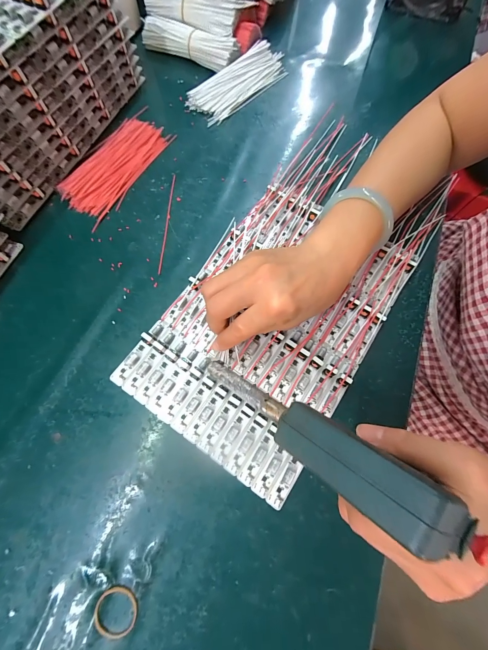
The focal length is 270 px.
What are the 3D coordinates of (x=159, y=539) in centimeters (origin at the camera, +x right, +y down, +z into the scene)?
(-6.8, 17.4, 21.5)

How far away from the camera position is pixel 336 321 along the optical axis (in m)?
0.273

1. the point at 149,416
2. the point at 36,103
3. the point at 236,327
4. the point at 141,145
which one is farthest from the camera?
the point at 141,145

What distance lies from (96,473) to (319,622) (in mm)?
211

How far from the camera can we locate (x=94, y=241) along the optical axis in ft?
1.002

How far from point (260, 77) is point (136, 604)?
24.36 inches

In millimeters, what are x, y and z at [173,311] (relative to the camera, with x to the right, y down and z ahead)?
(-74, -14, 279)

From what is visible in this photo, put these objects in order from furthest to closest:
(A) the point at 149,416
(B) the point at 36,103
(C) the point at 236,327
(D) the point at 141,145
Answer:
1. (D) the point at 141,145
2. (B) the point at 36,103
3. (A) the point at 149,416
4. (C) the point at 236,327

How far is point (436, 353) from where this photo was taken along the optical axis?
322 mm

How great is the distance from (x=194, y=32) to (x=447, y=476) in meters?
0.592

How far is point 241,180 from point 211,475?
33.8 cm

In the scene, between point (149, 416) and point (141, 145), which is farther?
point (141, 145)

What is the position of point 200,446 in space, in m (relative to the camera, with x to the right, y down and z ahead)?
(-0.039, 0.108, 0.236)

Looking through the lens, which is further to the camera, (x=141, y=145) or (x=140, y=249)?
(x=141, y=145)

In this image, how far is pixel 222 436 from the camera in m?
0.240

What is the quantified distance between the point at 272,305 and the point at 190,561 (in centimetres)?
21.4

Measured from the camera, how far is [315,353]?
0.265 metres

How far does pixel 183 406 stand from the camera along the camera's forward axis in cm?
24.7

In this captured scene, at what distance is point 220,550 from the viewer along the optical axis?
0.213 metres

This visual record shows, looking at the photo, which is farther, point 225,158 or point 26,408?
point 225,158

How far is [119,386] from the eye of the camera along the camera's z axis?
0.828 feet

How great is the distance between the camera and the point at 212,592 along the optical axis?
205mm

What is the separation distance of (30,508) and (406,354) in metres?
0.369
